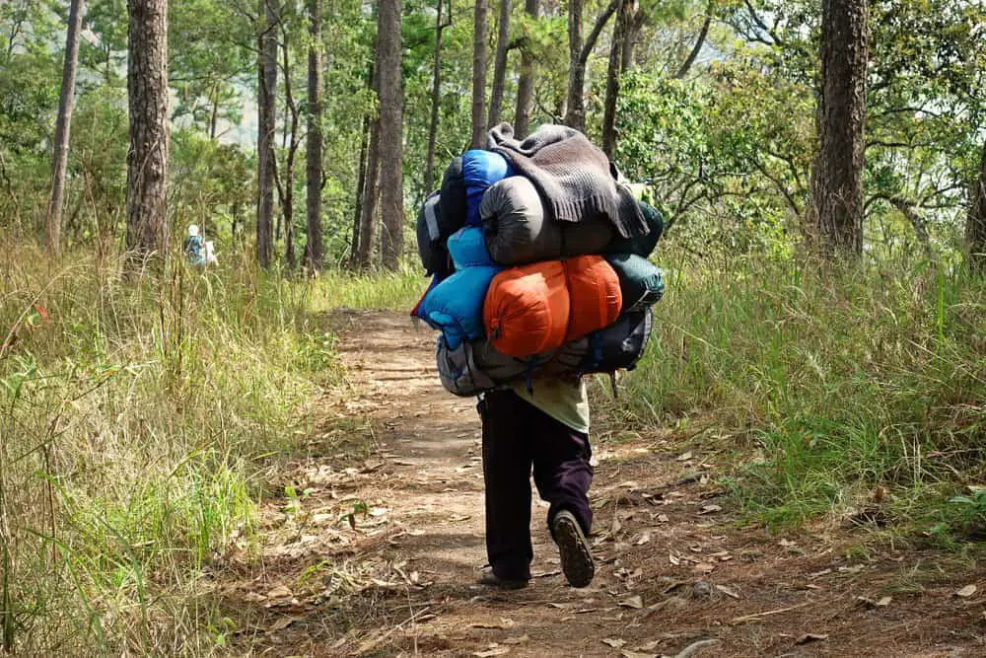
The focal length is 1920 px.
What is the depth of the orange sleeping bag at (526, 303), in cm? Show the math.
Opposite edges: (524, 265), (524, 358)
Real size ≈ 31.6 cm
Size in pixels = 358 - 265 = 93 px
Depth = focal length × real size / size in pixels = 1920 × 31.6 / 93 = 652.4 cm
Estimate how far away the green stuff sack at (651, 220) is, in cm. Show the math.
Opposite edges: (646, 202), (610, 254)
Real size ≈ 23.8 cm
Size in pixels = √((646 - 610)² + (254 - 202)²) = 63 px
Depth = focal length × real size / size in pixels = 1920 × 23.8 / 63 = 725.3 cm
